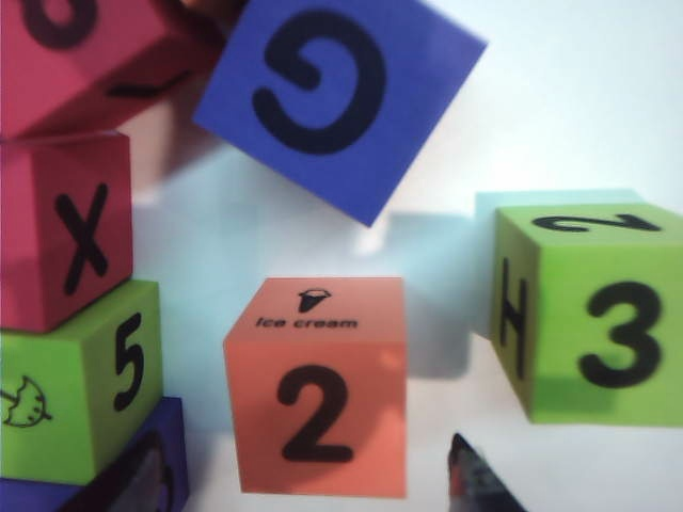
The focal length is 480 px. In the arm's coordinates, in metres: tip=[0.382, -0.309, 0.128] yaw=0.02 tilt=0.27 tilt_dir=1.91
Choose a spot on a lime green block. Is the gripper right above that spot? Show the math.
Lime green block: pixel (81, 383)
Going straight down, the gripper lands at: (328, 366)
Offset right in the image ≈ -0.070 m
Offset up in the image ≈ -0.011 m
Image right, in the arm's axes = (cos(yaw), sin(yaw)) = (cos(0.02), sin(0.02)) = (1.000, 0.020)
Image up, in the arm's axes = (-sin(yaw), cos(yaw)) = (-0.020, 1.000)
Move = offset right × image right + offset up × image up = -0.070 × (1.000, 0.020) + (-0.011) × (-0.020, 1.000) = (-0.070, -0.012) m
New position = tip + move = (0.382, -0.309) + (-0.070, -0.012) = (0.312, -0.321) m
Distance to move = √((-0.070)² + (-0.012)²) = 0.071 m
Lined up (within 0.02 m)? 0.071 ≥ 0.02, so no
